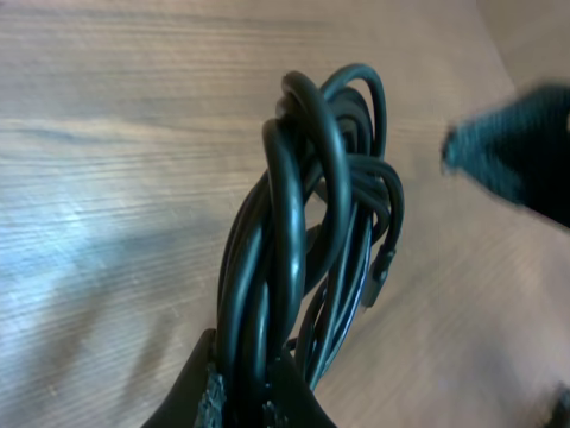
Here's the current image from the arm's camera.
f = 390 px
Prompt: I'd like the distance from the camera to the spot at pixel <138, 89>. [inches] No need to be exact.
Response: 10 inches

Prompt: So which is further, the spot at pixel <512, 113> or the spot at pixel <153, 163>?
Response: The spot at pixel <153, 163>

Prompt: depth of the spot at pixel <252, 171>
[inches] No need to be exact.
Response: 11 inches

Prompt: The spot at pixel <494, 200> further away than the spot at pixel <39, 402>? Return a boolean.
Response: True

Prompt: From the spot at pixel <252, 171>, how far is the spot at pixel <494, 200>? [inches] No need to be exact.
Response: 17 inches

